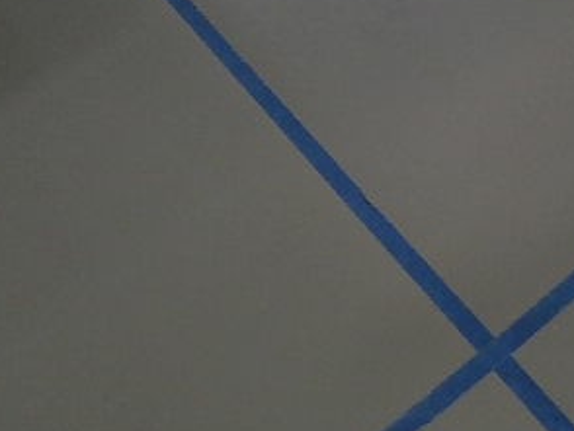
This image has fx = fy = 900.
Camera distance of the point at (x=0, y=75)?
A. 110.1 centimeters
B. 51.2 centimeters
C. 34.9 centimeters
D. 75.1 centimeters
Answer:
B
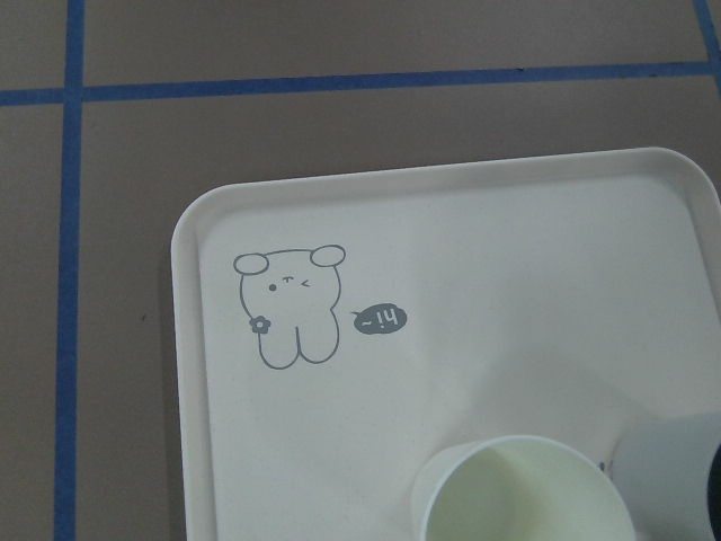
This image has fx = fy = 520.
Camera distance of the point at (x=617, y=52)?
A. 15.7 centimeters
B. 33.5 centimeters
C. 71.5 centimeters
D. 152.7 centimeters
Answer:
B
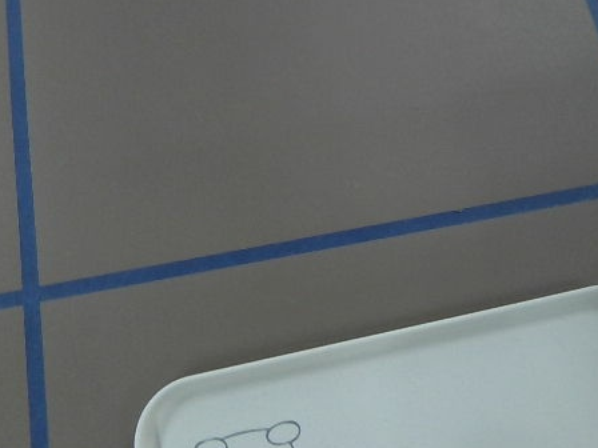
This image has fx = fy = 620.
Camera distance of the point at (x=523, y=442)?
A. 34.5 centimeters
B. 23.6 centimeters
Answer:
A
